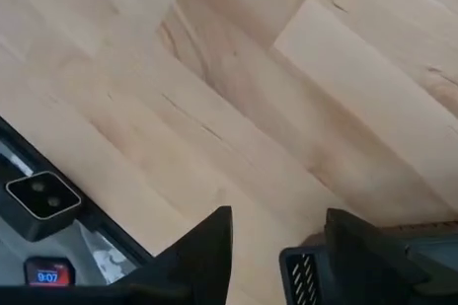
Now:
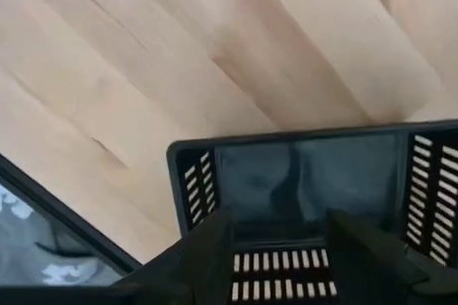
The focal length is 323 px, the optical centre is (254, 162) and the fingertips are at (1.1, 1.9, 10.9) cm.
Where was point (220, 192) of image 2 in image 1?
[320, 289]
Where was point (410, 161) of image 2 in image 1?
out of view
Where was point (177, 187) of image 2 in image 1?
[288, 286]
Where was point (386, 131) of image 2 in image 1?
out of view
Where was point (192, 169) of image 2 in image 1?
[297, 267]
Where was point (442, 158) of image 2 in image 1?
out of view
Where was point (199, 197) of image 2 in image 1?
[303, 292]
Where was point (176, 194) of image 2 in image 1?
[287, 293]
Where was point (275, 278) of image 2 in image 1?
out of view
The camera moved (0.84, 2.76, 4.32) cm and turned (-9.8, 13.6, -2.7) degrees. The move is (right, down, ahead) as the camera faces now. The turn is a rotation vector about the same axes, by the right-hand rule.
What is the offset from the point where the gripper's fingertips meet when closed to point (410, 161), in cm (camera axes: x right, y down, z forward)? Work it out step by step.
Same point in image 1: out of view, so can't triangulate
Depth by eye ~ 20.7 cm
Right of the camera = (x - centre x) * depth / focal length = (410 - 254) * 20.7 / 323 = 10.0 cm
Down from the camera = (y - centre y) * depth / focal length = (161 - 162) * 20.7 / 323 = -0.1 cm
Offset = (right, down, depth) - fingertips = (10.0, -0.1, 20.7) - (1.1, 1.9, 10.9) = (8.9, -2.0, 9.8) cm
Would closing now pinch that exact spot? no
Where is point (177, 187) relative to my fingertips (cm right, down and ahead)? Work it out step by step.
Same point in image 1: (288, 286)
Lens distortion: small
Without the rotation = (288, 286) rotated by (9.8, -13.6, 2.7) degrees = (207, 226)
Parallax in y = 226 - 187 = 39 px
Pixels from centre = 226 - 162 = 64 px
Depth = (focal length * move down - pixels from centre * move ahead) / parallax = (323 * 2.76 - 64 * 4.32) / 39 = (891.48 - 276.48) / 39 = 615 / 39 = 15.8 cm
Right of the camera = (x - centre x) * depth / focal length = (177 - 254) * 15.8 / 323 = -3.8 cm
Down from the camera = (y - centre y) * depth / focal length = (187 - 162) * 15.8 / 323 = 1.2 cm
Offset = (right, down, depth) - fingertips = (-3.8, 1.2, 15.8) - (1.1, 1.9, 10.9) = (-4.9, -0.7, 4.9) cm
Would closing now pinch that exact spot? no
